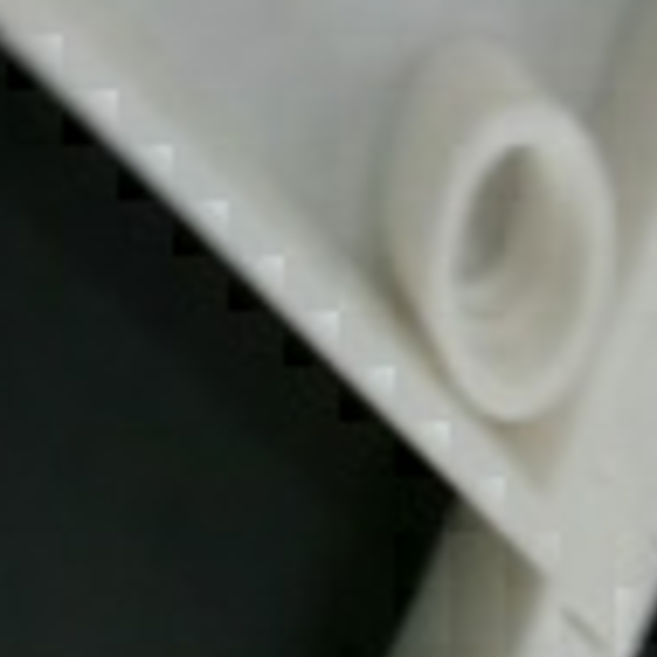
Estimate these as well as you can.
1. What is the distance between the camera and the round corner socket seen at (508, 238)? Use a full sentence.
The round corner socket seen at (508, 238) appears at a camera distance of 20.3 cm.
